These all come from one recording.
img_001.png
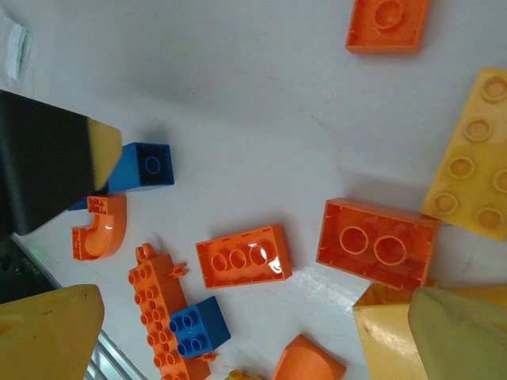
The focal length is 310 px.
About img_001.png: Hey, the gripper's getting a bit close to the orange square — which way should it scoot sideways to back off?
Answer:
left
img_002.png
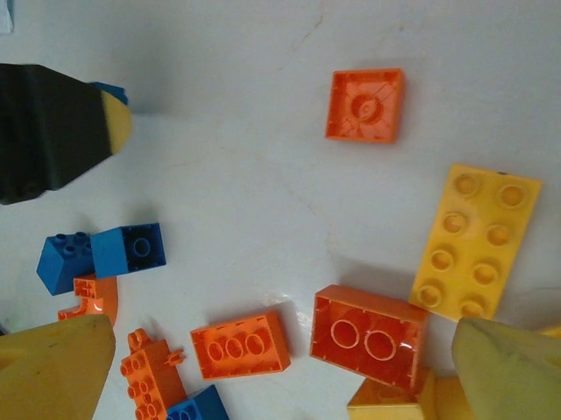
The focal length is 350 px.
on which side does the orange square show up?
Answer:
right
